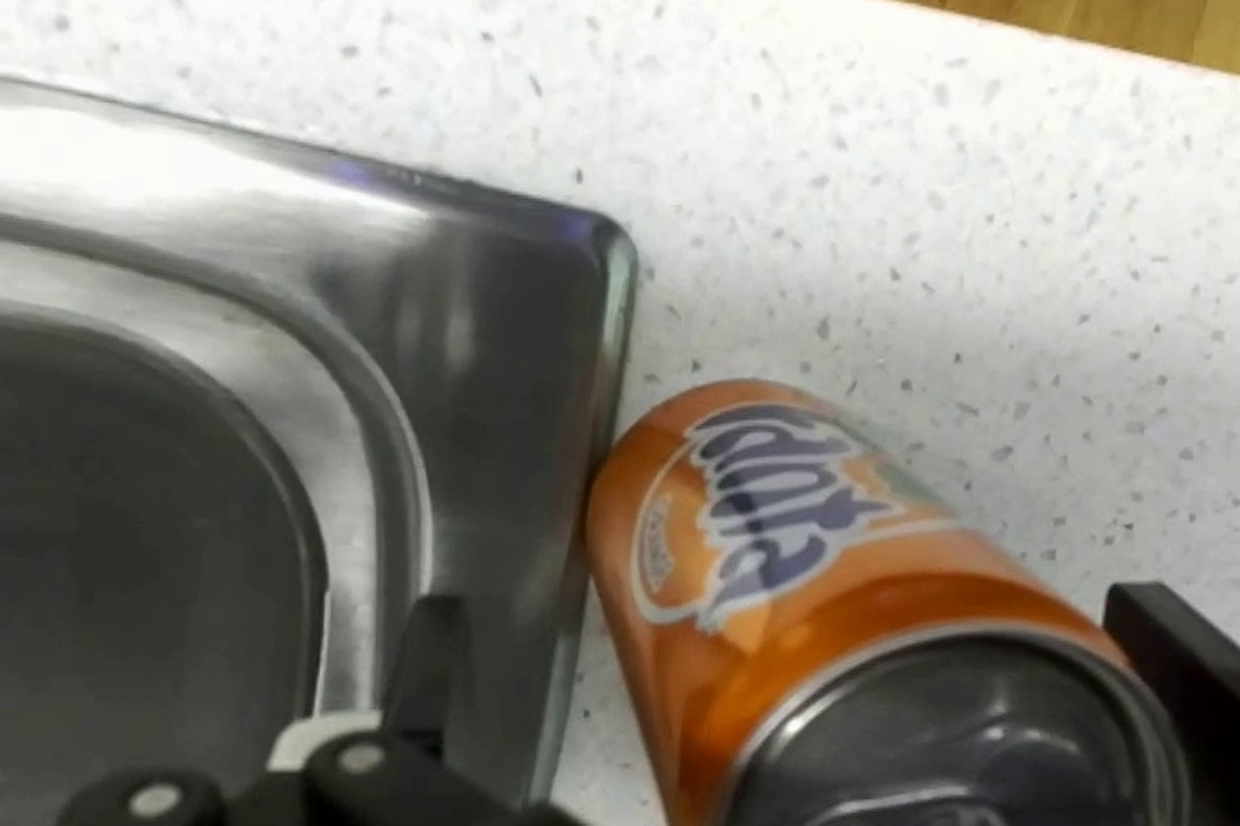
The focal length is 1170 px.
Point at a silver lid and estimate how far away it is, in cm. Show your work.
Location: (962, 765)
Edges: (742, 765), (1182, 761)
Size in pixels = sqrt((1182 - 742)^2 + (765 - 761)^2) = 440 px
Physical size: about 4.9 cm
Distance from the camera = focal length * physical size / size in pixels = 1170 * 4.9 / 440 = 13.0 cm
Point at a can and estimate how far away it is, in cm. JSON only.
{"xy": [906, 729], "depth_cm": 12.4}
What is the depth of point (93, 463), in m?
0.306
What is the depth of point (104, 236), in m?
0.195
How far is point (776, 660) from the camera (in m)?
0.126
